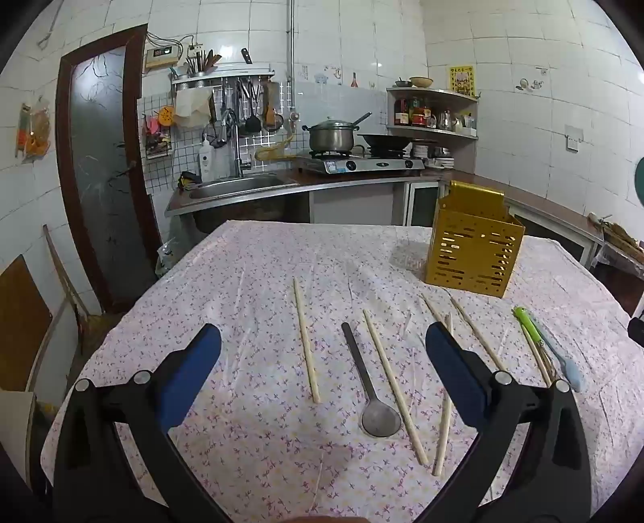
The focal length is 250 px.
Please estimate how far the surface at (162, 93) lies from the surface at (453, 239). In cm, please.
156.3 centimetres
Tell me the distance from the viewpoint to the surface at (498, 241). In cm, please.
31.7 centimetres
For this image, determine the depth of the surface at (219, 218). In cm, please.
99.2 centimetres
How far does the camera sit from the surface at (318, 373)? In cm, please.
24.5 centimetres
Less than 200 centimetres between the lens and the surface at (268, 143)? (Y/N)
Y
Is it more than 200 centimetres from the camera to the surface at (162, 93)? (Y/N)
N
